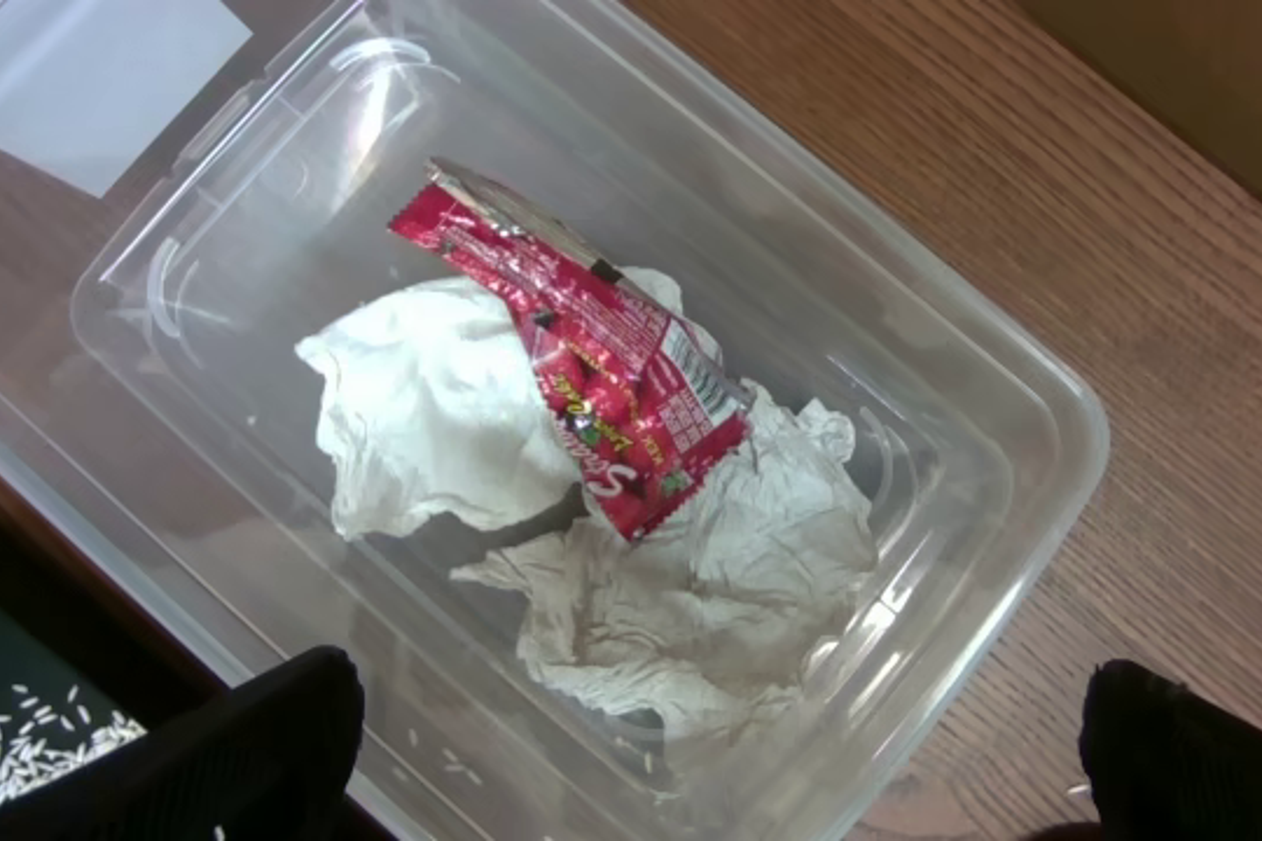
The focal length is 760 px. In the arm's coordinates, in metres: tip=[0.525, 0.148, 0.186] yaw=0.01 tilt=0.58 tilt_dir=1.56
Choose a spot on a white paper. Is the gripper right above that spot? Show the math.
White paper: at (92, 66)
Going straight down, the gripper lands at: (713, 582)
Error right in the picture ≈ -0.201 m
Error up in the picture ≈ 0.162 m
Picture right, in the arm's axes = (cos(yaw), sin(yaw)) = (cos(0.01), sin(0.01)) = (1.000, 0.010)
Picture up, in the arm's axes = (-sin(yaw), cos(yaw)) = (-0.010, 1.000)
Move = error right * picture right + error up * picture up = -0.201 * (1.000, 0.010) + 0.162 * (-0.010, 1.000) = (-0.203, 0.160) m
New position = tip + move = (0.525, 0.148) + (-0.203, 0.160) = (0.322, 0.308) m
Distance to move = sqrt((-0.203)^2 + 0.160^2) = 0.258 m
Lined up (within 0.02 m)? 0.258 >= 0.02, so no
